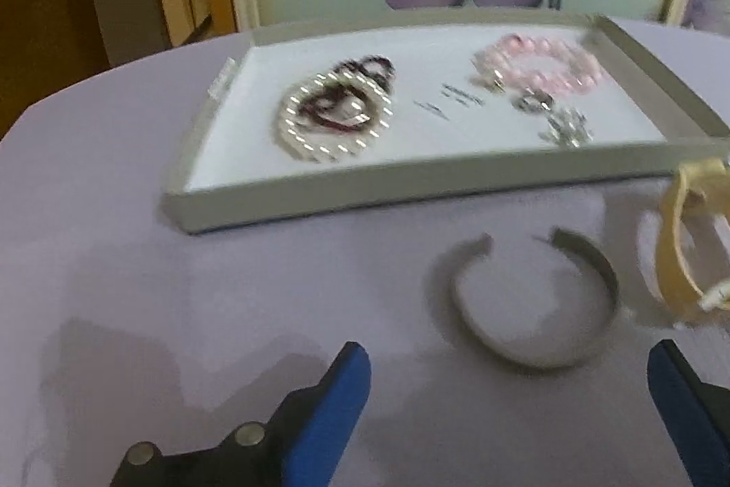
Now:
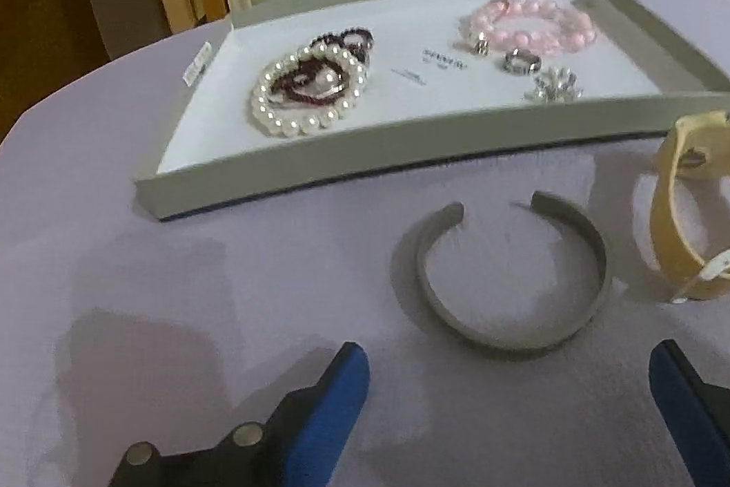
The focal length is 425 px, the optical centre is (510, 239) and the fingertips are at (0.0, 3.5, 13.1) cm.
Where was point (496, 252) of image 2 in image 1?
[519, 280]
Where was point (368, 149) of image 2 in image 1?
[399, 180]
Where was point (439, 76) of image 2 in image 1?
[459, 110]
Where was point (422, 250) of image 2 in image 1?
[456, 278]
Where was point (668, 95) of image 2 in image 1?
[671, 142]
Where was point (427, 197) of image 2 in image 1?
[454, 227]
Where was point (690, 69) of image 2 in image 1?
[690, 114]
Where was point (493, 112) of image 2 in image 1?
[514, 153]
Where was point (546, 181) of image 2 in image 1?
[562, 217]
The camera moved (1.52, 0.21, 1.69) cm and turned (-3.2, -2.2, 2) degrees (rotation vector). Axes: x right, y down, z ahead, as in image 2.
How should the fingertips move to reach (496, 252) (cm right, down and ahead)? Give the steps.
In image 1: (519, 280)
Lens distortion: small
Corrected for the turn = (519, 280) rotated by (3.2, 2.2, -2) degrees = (536, 256)
Disparity in x = 536 - 496 = 40 px
Pixels from centre = 536 - 510 = 26 px
Depth = (focal length · move right - pixels from centre · move ahead) / disparity = (425 · 1.52 - 26 · 1.69) / 40 = (646 - 43.94) / 40 = 602.06 / 40 = 15.1 cm
Right of the camera = (x - centre x) · depth / focal length = (496 - 510) · 15.1 / 425 = -0.5 cm
Down from the camera = (y - centre y) · depth / focal length = (252 - 239) · 15.1 / 425 = 0.5 cm
From the fingertips = (right, down, depth) - fingertips = (-0.5, 0.5, 15.1) - (0.0, 3.5, 13.1) = (-0.5, -3.0, 2.0) cm
Would the fingertips close on that exact spot? no
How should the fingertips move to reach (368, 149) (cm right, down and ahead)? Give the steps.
In image 1: (399, 180)
Lens distortion: too large to triangulate
Depth ≈ 15.6 cm
Right of the camera ≈ -5.5 cm
Down from the camera ≈ -3.5 cm
From the fingertips = (right, down, depth) - fingertips = (-5.5, -3.5, 15.6) - (0.0, 3.5, 13.1) = (-5.5, -7.0, 2.5) cm
Would the fingertips close on that exact spot? no
